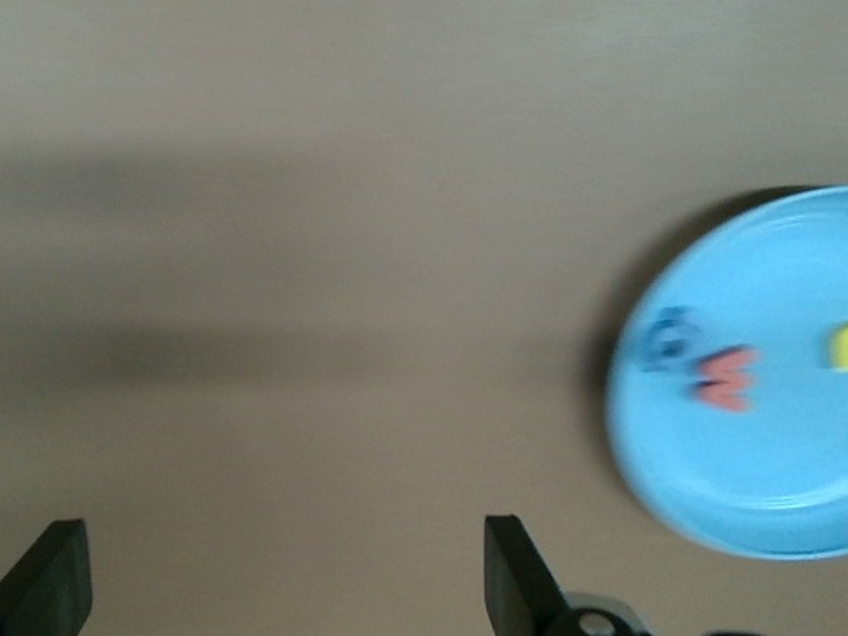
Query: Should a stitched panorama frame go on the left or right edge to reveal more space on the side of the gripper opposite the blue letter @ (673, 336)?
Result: Left.
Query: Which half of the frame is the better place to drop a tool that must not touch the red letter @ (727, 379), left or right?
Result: Left.
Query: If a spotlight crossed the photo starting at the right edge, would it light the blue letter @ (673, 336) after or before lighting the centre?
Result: Before.
